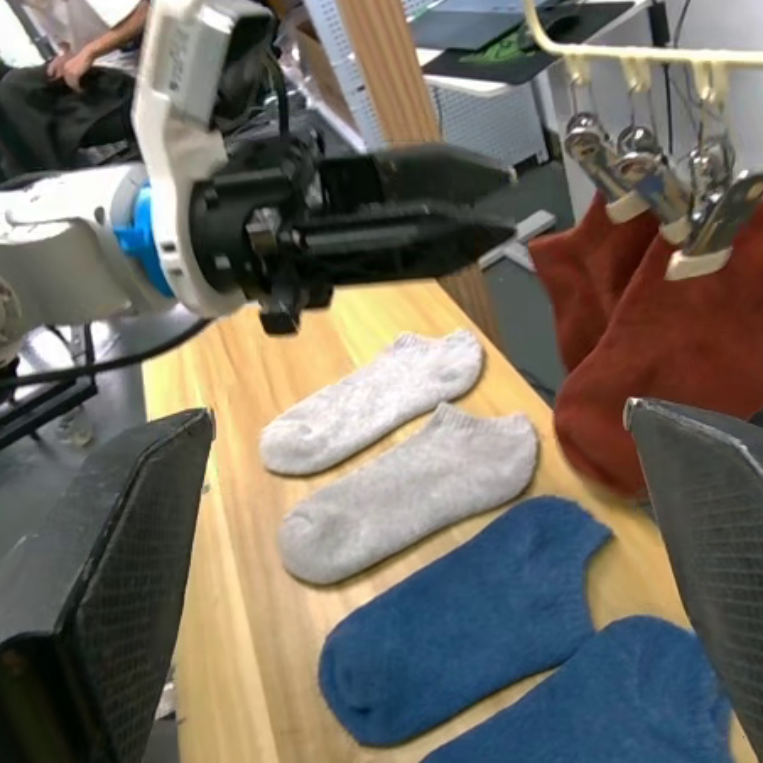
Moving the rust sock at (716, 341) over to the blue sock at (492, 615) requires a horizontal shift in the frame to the left.
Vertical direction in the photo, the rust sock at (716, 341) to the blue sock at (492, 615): down.
